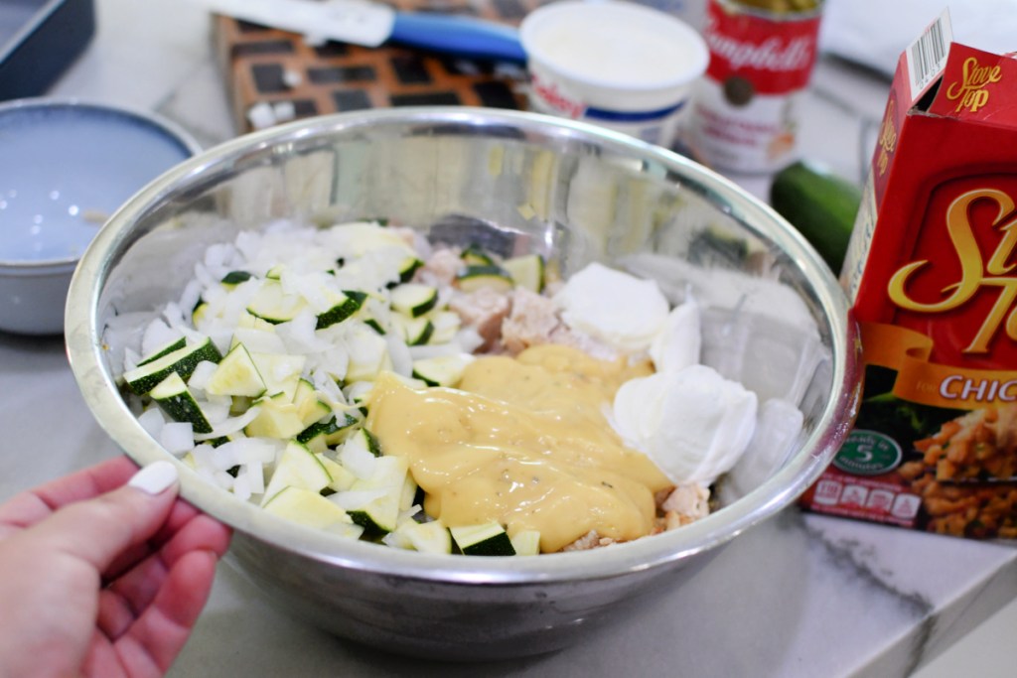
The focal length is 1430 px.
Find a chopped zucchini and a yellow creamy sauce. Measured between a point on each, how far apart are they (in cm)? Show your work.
Chopped zucchini: pixel (171, 365), depth ≈ 51.3 cm
Yellow creamy sauce: pixel (523, 448), depth ≈ 53.4 cm
Gap in the image plane ≈ 13.1 cm
Depth gap = 53.4 - 51.3 = 2.1 cm
Total distance = √(gap in the image plane² + depth gap²) = √(13.1² + 2.1²) = 13.3 cm
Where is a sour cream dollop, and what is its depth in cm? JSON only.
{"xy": [686, 421], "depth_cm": 54.2}
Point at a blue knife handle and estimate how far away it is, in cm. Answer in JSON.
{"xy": [458, 36], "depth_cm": 79.4}
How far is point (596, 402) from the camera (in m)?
0.57
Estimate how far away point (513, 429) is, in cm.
54.0
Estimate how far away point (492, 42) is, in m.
0.79
